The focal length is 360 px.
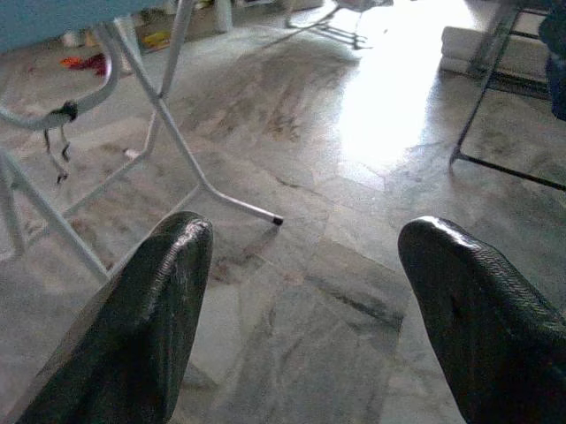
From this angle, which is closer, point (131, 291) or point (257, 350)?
point (131, 291)

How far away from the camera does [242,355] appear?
77.2cm

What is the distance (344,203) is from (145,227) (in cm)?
57.9

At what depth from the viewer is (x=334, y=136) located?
134.3 centimetres

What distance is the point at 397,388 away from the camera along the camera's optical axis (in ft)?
2.434

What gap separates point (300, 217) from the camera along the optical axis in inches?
41.10

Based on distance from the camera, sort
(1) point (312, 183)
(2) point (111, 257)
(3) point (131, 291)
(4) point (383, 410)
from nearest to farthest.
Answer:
(3) point (131, 291), (4) point (383, 410), (2) point (111, 257), (1) point (312, 183)

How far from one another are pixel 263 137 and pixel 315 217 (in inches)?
16.62

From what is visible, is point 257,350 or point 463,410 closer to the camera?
point 463,410

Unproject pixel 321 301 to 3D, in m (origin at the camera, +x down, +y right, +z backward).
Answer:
(0.221, 0.083, -0.865)

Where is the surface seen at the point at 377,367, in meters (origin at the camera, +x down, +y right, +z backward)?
(0.340, 0.193, -0.767)

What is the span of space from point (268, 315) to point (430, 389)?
0.376 meters

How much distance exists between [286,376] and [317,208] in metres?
0.488

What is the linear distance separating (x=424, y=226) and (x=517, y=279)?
0.028 m

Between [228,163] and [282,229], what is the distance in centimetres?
32.9

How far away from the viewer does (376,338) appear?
0.811 meters

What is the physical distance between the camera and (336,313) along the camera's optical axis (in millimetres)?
847

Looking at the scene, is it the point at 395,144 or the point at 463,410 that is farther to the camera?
the point at 395,144

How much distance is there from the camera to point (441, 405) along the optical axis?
2.372ft

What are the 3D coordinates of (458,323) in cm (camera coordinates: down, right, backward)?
(2.3, 3.5, -7.3)

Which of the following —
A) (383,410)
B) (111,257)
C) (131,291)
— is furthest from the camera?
(111,257)

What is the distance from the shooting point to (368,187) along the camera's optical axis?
1.156m

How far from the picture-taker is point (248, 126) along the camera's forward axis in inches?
53.18
